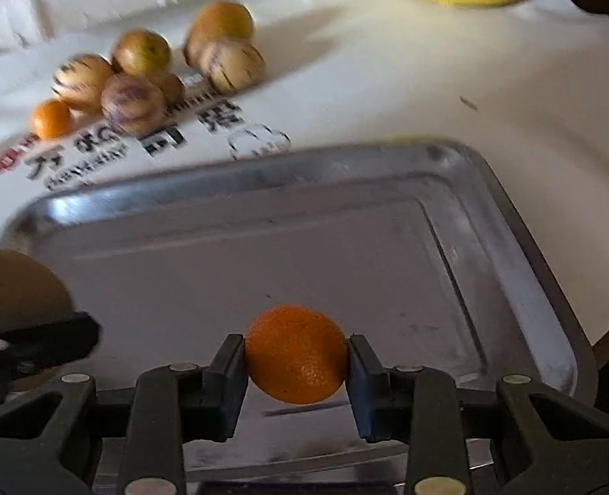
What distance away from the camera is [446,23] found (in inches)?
17.36

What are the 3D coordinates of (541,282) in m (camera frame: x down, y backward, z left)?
(0.017, -0.212, -0.111)

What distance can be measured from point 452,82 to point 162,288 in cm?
27.0

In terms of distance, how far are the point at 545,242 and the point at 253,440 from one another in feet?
0.601

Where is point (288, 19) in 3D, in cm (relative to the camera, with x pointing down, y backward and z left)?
(-23.6, -47.5, 1.6)

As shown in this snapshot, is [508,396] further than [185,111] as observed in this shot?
No

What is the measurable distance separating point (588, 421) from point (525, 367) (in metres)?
0.140

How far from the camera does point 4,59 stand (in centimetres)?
41.9

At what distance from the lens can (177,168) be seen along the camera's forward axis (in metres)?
0.300

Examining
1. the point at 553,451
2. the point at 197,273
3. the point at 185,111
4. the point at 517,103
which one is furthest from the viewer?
the point at 185,111

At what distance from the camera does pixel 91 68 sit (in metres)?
0.360

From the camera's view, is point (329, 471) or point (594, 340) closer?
point (329, 471)

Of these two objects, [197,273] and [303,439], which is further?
[197,273]

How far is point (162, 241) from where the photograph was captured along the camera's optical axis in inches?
11.06

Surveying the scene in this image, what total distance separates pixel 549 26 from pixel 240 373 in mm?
484

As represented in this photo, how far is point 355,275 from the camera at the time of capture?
252 millimetres

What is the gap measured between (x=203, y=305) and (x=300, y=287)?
5.0 centimetres

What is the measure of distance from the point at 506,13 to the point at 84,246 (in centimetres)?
45.8

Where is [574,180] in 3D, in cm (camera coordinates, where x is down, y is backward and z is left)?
(-4.1, -27.8, -17.1)

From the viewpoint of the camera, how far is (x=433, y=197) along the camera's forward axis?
0.283m

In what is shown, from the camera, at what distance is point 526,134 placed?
31.5 cm

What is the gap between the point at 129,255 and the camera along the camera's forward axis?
0.905 feet

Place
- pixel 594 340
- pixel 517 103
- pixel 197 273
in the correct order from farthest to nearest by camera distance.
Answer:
pixel 517 103
pixel 197 273
pixel 594 340
